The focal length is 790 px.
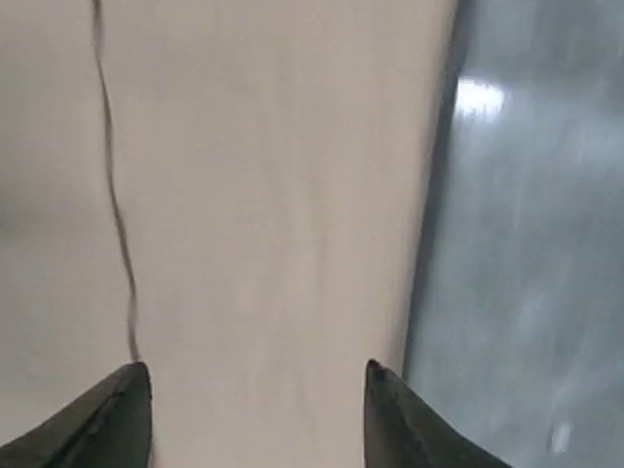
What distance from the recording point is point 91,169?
290 mm

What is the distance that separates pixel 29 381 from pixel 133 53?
18.1 centimetres

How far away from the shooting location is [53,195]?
304mm

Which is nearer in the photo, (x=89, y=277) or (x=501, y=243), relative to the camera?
(x=501, y=243)

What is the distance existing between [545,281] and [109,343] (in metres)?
0.184

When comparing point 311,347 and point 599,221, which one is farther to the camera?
point 311,347

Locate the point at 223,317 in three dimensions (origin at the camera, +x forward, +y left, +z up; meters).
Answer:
(0.296, 0.034, -0.032)

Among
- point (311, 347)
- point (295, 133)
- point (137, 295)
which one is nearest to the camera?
point (295, 133)

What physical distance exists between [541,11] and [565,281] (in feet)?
0.256

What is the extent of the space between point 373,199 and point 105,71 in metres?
0.102

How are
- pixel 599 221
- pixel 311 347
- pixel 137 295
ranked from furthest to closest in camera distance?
pixel 137 295, pixel 311 347, pixel 599 221

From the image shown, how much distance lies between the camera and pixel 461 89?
224mm

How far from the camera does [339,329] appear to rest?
0.277 metres

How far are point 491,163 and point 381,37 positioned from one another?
47 mm

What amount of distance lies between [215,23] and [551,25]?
9.9 centimetres

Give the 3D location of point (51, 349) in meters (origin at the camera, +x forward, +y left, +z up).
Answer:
(0.346, 0.117, -0.052)

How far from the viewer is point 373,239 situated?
0.838 ft

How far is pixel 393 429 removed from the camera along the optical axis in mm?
109

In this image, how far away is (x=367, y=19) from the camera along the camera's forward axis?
0.742 feet

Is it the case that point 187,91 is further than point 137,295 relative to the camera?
No

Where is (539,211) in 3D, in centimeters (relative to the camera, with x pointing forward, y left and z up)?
(23.0, -6.5, 0.6)

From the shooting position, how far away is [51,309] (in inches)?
13.15

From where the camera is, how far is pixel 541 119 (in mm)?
218
